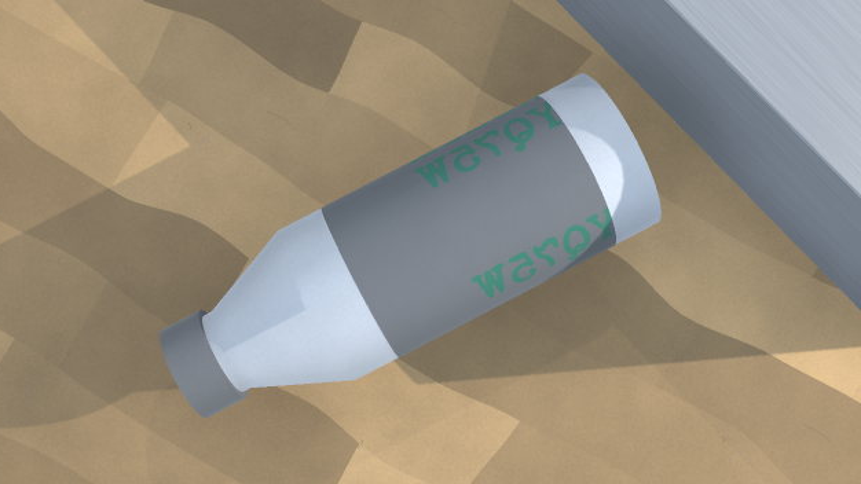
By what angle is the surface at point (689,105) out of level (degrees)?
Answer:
90°
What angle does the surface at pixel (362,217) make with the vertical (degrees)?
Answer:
54°
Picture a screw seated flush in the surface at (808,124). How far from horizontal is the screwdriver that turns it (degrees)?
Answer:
90°
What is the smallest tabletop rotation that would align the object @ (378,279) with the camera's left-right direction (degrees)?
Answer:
27°
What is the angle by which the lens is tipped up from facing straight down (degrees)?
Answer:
4°
